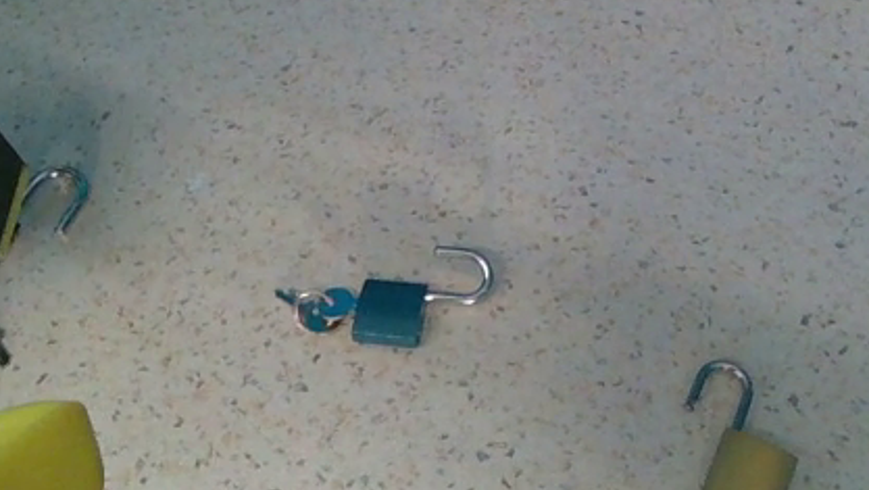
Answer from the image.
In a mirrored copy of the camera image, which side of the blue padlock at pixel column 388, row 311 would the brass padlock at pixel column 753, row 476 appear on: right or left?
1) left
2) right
1
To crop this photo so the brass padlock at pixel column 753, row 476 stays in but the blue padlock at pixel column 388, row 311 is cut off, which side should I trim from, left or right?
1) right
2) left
2
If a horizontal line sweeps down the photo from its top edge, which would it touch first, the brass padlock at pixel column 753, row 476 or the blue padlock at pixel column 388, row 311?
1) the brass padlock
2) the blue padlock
2
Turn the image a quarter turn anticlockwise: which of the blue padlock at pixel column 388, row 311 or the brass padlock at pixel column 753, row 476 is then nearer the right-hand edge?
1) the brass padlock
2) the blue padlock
1
